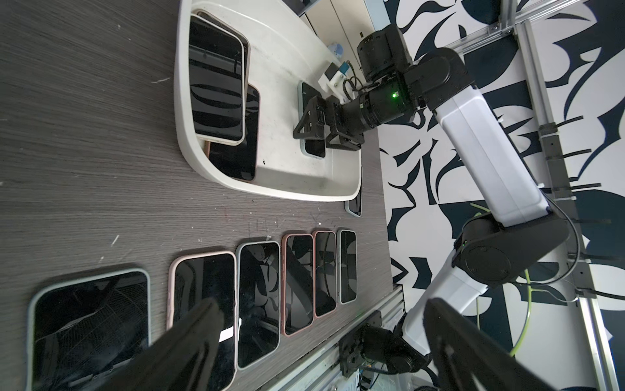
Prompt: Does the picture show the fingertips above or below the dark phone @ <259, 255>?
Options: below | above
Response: below

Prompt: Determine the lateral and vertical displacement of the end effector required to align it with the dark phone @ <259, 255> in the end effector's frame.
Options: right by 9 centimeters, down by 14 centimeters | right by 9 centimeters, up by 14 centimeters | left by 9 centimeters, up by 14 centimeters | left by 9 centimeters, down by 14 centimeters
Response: left by 9 centimeters, down by 14 centimeters

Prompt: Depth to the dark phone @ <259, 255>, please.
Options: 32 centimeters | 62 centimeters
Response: 32 centimeters

